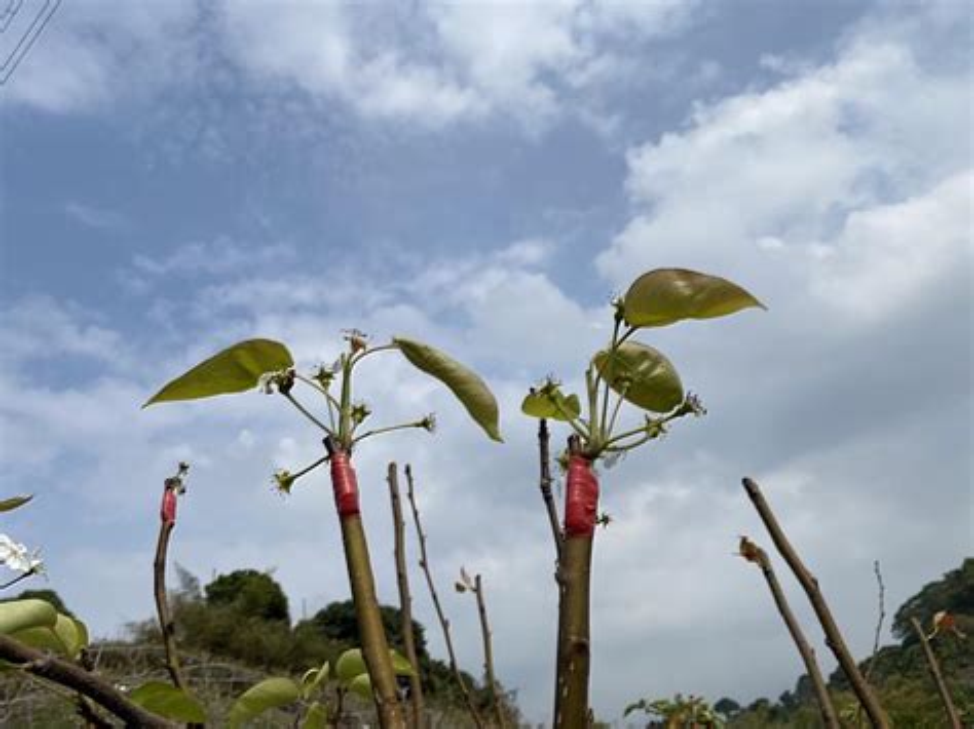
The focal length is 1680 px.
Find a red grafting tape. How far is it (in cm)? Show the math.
Pixel: (580, 497)
Opposite edges: (580, 456), (580, 534)
Size in pixels = 534 - 456 = 78 px
Real size ~ 4.1 cm
Depth = focal length * real size / size in pixels = 1680 * 4.1 / 78 = 88.3 cm
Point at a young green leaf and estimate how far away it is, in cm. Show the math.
Pixel: (227, 372)
Opposite edges: (142, 405), (286, 350)
Size in pixels = sqrt((286 - 142)**2 + (405 - 350)**2) = 154 px
Real size ~ 8.2 cm
Depth = focal length * real size / size in pixels = 1680 * 8.2 / 154 = 89.5 cm
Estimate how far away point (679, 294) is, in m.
0.889
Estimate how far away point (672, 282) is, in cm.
88.8
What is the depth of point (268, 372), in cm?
89.7
